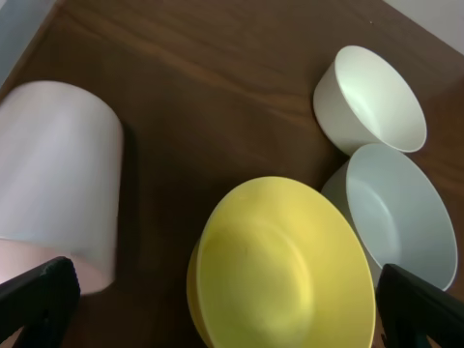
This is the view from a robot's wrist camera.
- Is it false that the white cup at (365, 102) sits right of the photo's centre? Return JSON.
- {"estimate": "no"}
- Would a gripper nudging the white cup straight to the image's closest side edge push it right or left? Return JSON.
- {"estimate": "right"}
